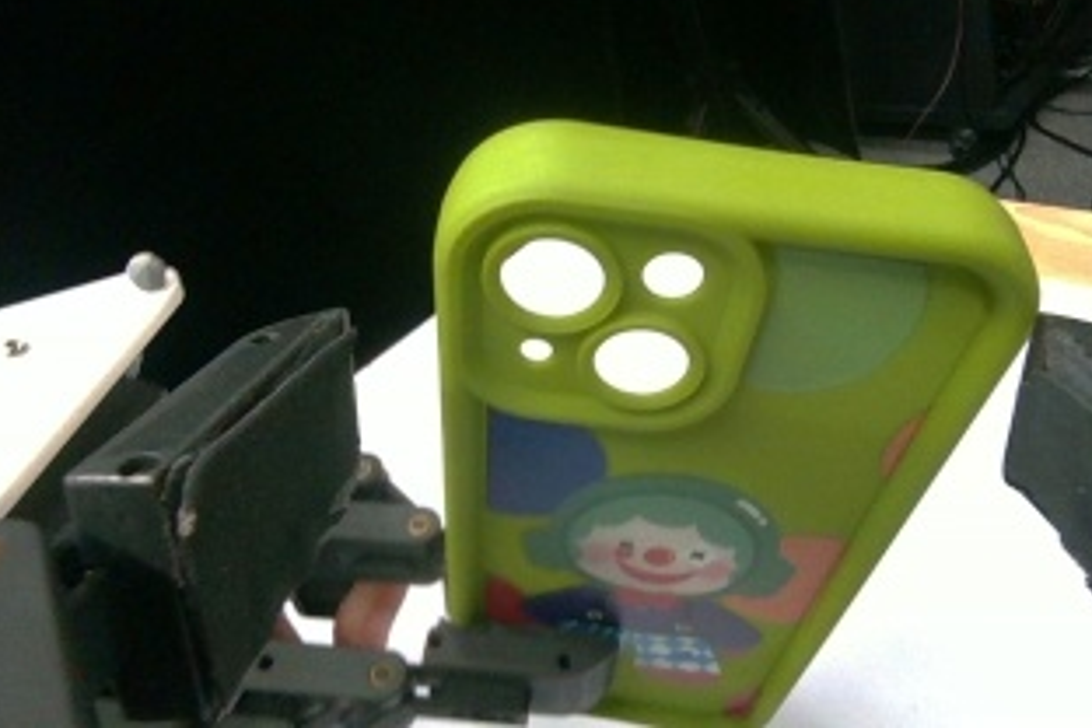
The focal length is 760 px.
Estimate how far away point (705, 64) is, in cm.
156.5
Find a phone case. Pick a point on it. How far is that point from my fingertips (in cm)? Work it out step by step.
Where the fingertips would meet: pixel (664, 350), depth ≈ 11.2 cm
Phone case: pixel (736, 316), depth ≈ 9.7 cm
Ahead = object depth − fingertip depth = 9.7 − 11.2 = -1.5 cm
Right of the fingertips ≈ 0.8 cm
Down from the fingertips ≈ -0.5 cm
Total distance = √(ahead² + right² + down²) = √((-1.5)² + 0.8² + (-0.5)²) = 1.8 cm
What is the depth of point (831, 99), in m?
1.60
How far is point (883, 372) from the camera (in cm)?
10.2
